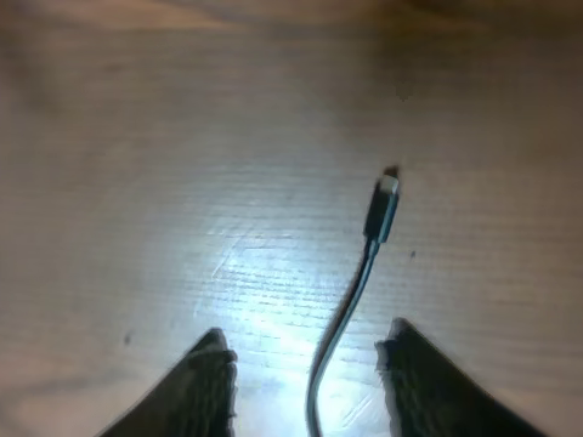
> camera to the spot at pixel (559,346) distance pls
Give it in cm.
approximately 18.5 cm
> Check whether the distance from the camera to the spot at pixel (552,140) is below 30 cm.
yes
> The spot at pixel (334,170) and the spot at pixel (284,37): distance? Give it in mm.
approximately 61 mm
